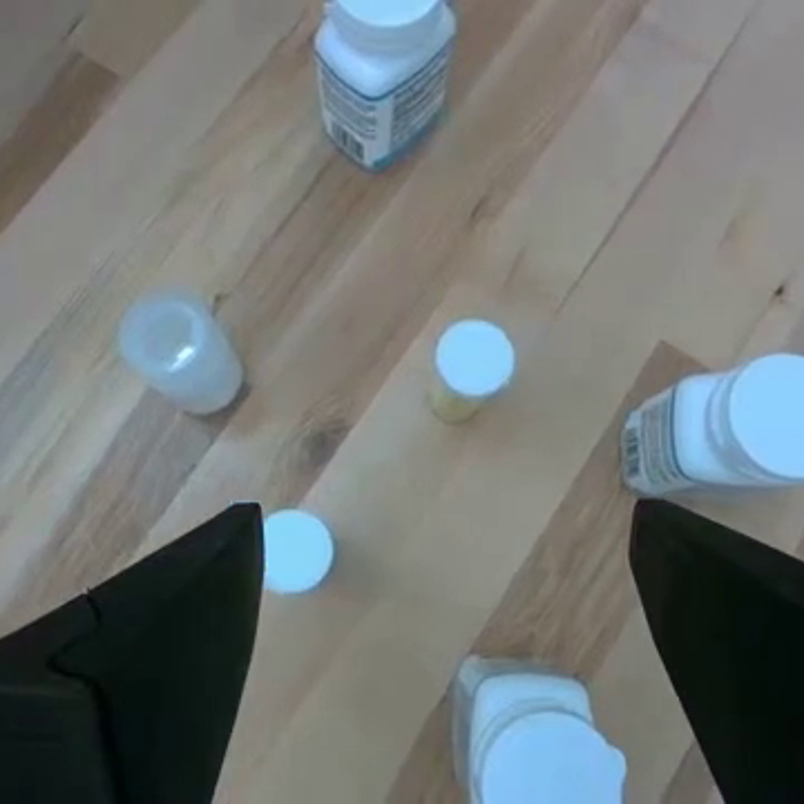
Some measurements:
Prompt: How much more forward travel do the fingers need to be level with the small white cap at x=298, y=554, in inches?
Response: 4.0 in

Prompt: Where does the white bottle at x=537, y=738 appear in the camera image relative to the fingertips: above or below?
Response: below

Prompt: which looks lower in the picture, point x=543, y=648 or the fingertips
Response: point x=543, y=648

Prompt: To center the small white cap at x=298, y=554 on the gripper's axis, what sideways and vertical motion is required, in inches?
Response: left by 1.4 in, down by 2.6 in

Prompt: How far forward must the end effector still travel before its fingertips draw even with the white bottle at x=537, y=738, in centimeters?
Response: 5.8 cm

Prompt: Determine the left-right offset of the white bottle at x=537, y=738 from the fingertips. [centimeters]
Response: right by 3.2 cm

